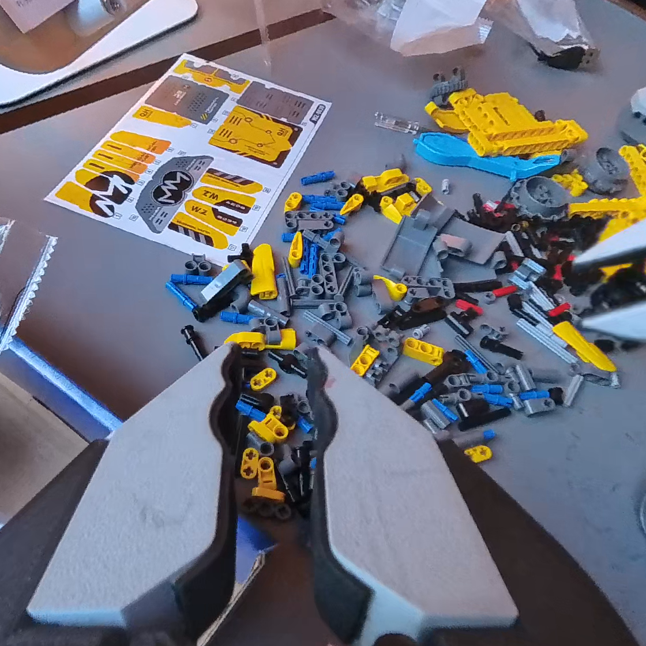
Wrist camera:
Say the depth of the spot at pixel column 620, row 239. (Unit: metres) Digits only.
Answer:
0.227
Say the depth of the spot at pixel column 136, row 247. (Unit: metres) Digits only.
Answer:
0.280
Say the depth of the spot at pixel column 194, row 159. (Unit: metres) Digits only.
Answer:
0.333
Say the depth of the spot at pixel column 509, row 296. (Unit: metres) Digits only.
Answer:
0.305
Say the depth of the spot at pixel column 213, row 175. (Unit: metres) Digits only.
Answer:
0.327
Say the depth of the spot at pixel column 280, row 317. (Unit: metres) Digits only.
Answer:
0.260
